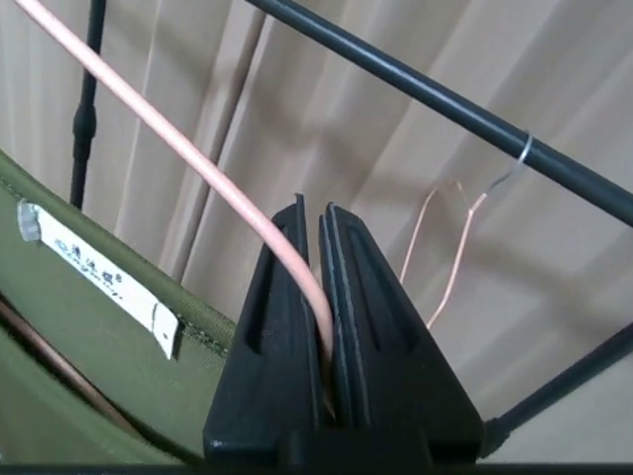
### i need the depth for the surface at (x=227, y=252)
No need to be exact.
994mm

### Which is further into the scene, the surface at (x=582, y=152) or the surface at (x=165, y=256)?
the surface at (x=165, y=256)

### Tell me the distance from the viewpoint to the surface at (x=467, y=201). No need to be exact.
718mm

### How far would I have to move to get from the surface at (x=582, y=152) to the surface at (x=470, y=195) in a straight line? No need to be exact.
161mm

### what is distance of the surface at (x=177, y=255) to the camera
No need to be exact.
1060mm

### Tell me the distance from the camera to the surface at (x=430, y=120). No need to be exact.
665mm

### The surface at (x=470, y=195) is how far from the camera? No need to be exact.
711mm

